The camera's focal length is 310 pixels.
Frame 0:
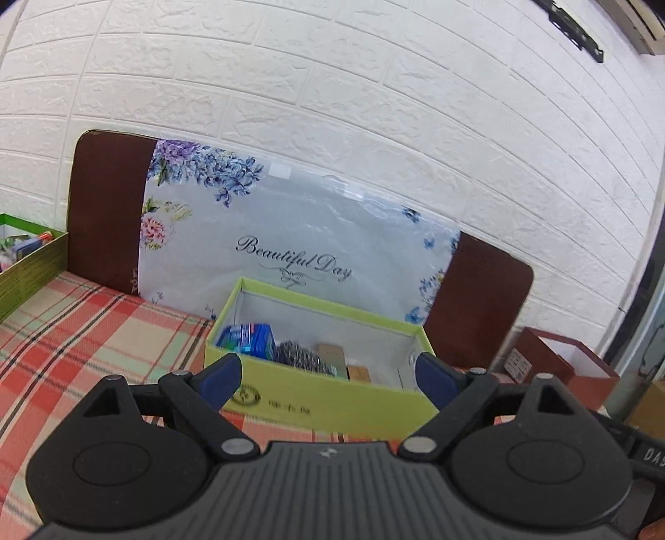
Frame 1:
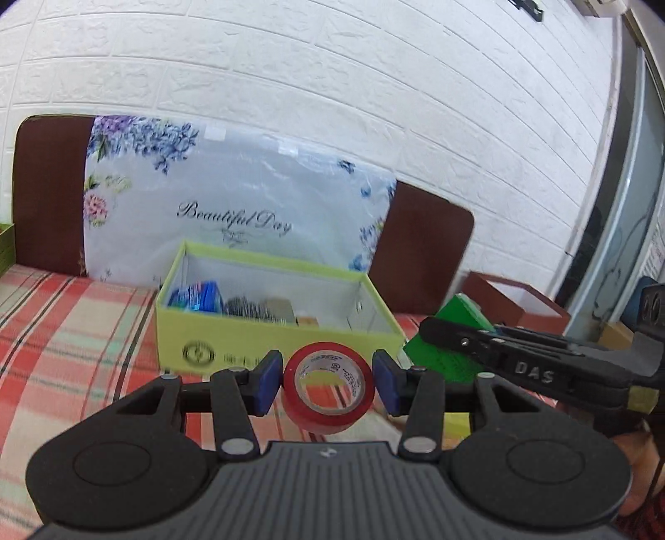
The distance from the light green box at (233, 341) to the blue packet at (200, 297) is 63 millimetres.
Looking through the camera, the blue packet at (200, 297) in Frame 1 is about 317 millimetres away.
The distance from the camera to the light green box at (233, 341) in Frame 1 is 303 millimetres.
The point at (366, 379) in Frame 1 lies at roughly 134 millimetres from the camera.
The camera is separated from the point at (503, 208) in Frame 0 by 474 millimetres.
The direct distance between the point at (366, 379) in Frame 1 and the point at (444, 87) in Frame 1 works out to 534 millimetres.
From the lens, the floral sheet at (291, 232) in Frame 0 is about 433 millimetres away.
